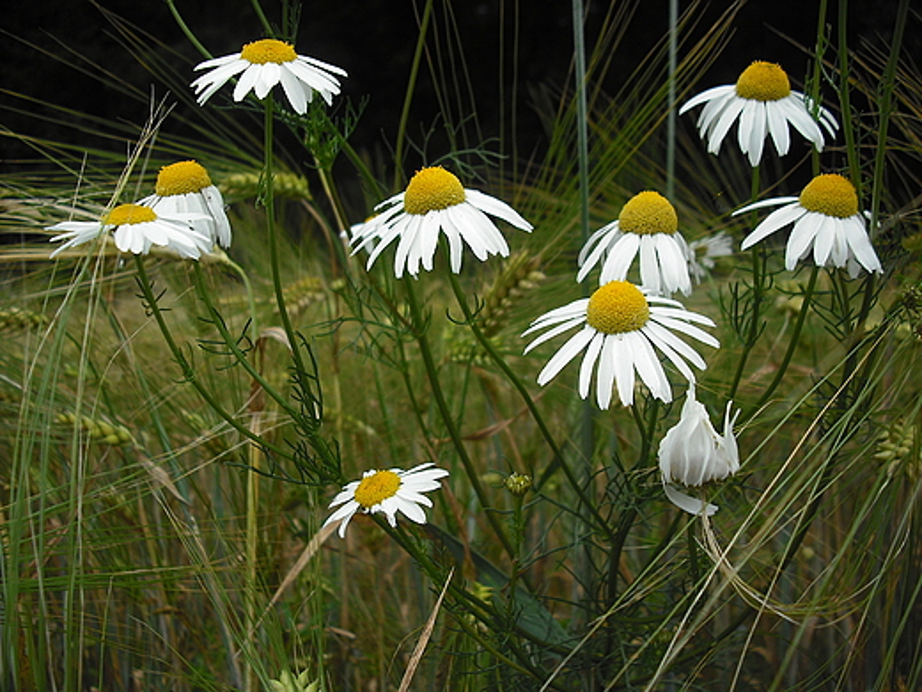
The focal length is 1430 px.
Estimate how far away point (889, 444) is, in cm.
33.5
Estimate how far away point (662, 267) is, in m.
0.31
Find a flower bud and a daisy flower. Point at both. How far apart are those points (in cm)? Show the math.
Flower bud: pixel (697, 453), depth: about 28.0 cm
Daisy flower: pixel (623, 341), depth: about 28.4 cm
Offset in the image plane: about 2.6 cm
Depth offset = 28.4 - 28.0 = 0.4 cm
Total distance = sqrt(offset in the image plane^2 + depth offset^2) = sqrt(2.6^2 + 0.4^2) = 2.6 cm
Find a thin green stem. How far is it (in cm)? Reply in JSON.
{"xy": [451, 417], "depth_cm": 33.0}
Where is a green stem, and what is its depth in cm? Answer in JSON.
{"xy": [273, 229], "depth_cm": 30.4}
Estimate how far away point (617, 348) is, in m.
0.28
